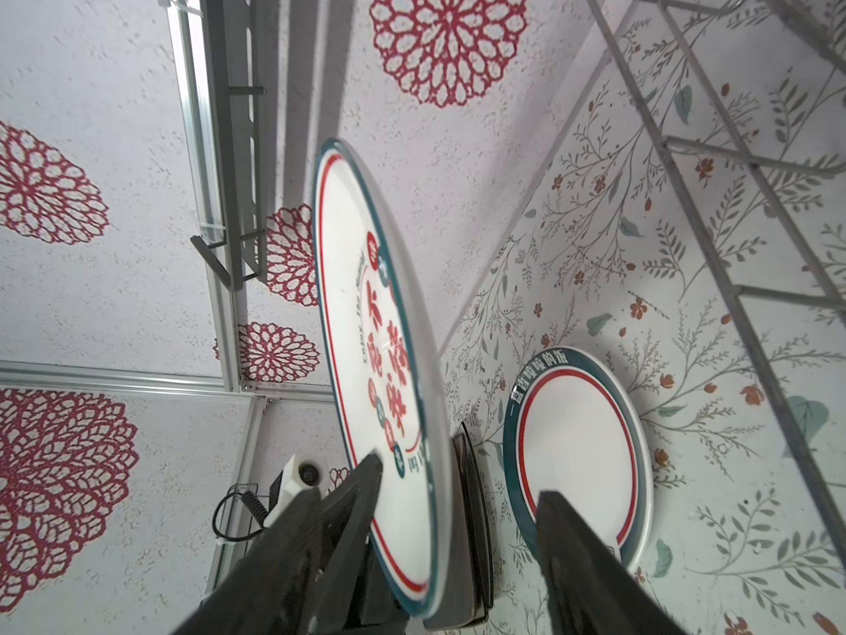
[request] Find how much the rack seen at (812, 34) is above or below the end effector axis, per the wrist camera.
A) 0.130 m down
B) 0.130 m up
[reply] B
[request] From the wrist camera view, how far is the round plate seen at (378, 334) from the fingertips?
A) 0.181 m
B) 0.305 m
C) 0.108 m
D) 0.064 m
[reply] C
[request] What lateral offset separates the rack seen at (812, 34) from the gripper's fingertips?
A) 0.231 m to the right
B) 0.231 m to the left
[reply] A
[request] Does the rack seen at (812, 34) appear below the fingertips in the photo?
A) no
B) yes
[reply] A
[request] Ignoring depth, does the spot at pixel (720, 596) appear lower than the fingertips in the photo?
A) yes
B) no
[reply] A
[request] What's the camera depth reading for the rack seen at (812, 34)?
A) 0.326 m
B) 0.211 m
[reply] B
